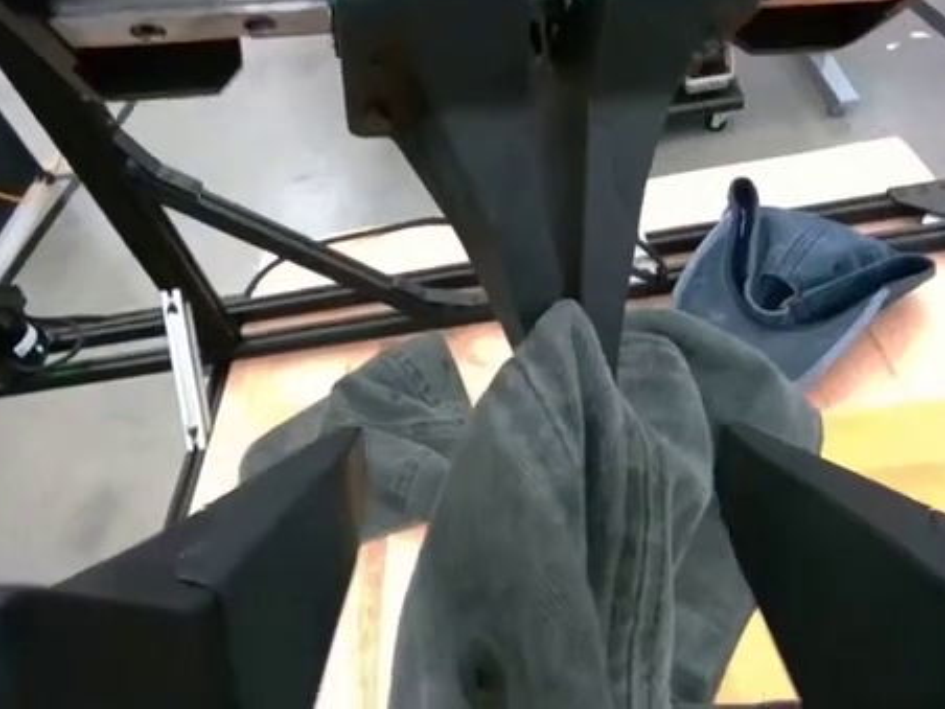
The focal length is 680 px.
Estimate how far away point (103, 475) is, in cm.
178.9
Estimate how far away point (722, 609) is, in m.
0.170
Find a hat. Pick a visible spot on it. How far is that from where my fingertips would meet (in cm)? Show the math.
Where the fingertips would meet: at (536, 453), depth ≈ 10.9 cm
Hat: at (791, 279), depth ≈ 58.9 cm
Forward = object depth − fingertip depth = 58.9 − 10.9 = 48.0 cm
Right of the fingertips ≈ 27.0 cm
Down from the fingertips ≈ -7.0 cm
Total distance = √(forward² + right² + down²) = √(48.0² + 27.0² + (-7.0)²) = 55.5 cm
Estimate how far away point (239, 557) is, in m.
0.064
